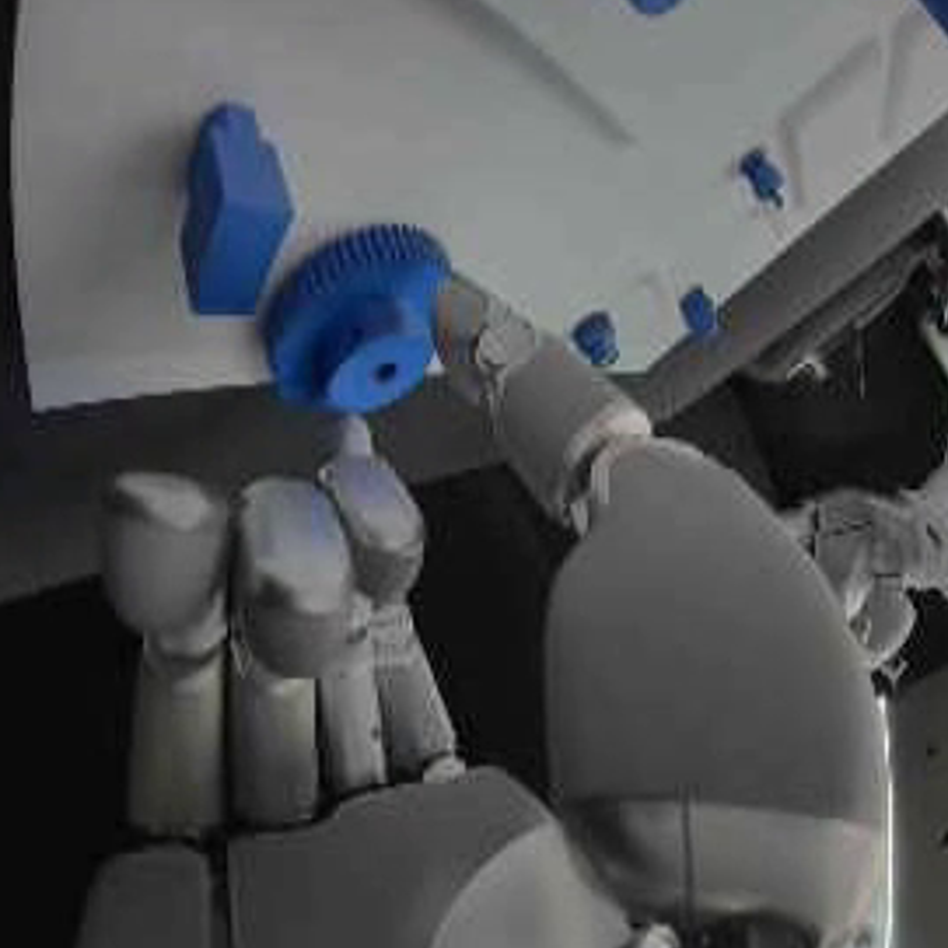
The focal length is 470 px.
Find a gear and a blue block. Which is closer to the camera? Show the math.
Gear: pixel (355, 327), depth ≈ 12.3 cm
Blue block: pixel (239, 204), depth ≈ 6.0 cm
Depths: 6.0 < 12.3
Closer: blue block
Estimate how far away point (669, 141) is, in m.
0.134
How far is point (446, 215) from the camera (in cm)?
12.6
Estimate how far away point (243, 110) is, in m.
0.070
